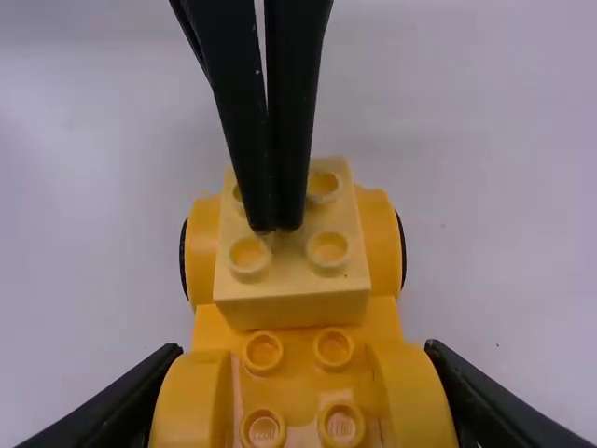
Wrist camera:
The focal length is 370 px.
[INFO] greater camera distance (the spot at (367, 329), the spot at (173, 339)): spot at (173, 339)
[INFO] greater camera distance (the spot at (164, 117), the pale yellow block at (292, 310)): spot at (164, 117)
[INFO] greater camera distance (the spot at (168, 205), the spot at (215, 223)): spot at (168, 205)
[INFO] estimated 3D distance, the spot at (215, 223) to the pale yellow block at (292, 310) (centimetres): 3
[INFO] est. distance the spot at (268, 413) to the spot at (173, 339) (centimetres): 5
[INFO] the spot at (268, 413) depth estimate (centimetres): 8
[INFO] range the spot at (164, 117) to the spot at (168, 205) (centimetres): 6
